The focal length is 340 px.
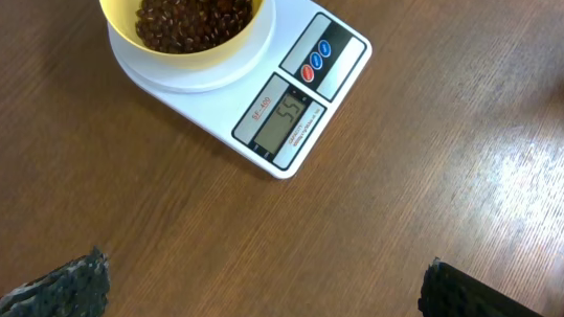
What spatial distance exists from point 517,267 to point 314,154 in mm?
197

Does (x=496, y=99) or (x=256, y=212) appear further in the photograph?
(x=496, y=99)

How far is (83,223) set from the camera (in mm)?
278

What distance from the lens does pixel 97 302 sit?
89 mm

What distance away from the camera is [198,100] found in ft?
0.923

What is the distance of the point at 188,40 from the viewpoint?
269 mm

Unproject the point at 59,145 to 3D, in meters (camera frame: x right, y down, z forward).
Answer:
(-0.196, -0.011, 0.290)

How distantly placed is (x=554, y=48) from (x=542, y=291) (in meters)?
0.232

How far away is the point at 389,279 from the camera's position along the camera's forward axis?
28.4 centimetres

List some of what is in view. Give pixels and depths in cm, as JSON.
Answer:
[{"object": "beans", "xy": [194, 7], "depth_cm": 27.4}, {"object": "scale", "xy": [296, 98], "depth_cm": 29.3}]

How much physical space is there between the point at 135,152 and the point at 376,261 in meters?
0.226

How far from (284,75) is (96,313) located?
0.240m

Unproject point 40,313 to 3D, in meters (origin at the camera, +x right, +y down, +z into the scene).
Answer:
(-0.049, 0.032, 0.067)

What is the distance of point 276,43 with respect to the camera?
0.978ft

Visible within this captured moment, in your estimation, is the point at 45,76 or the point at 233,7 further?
the point at 45,76

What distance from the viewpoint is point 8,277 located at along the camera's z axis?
10.42 inches

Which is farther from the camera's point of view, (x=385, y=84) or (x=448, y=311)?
(x=385, y=84)

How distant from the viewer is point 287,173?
28.2cm
